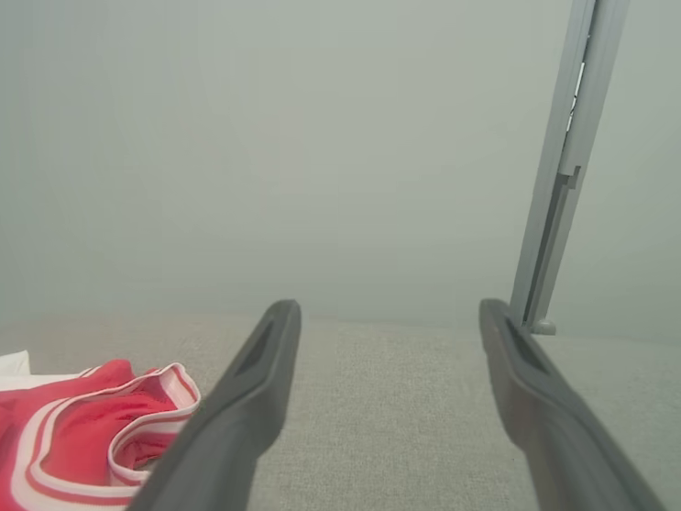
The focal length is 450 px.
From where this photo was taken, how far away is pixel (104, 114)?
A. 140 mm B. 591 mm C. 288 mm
B
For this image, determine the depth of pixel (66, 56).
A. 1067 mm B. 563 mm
B
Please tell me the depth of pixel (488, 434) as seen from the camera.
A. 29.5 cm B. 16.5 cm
A
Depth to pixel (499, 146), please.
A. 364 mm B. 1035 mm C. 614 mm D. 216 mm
C
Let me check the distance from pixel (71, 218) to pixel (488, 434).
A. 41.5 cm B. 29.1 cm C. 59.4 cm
C
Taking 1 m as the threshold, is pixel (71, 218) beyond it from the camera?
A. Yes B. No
B
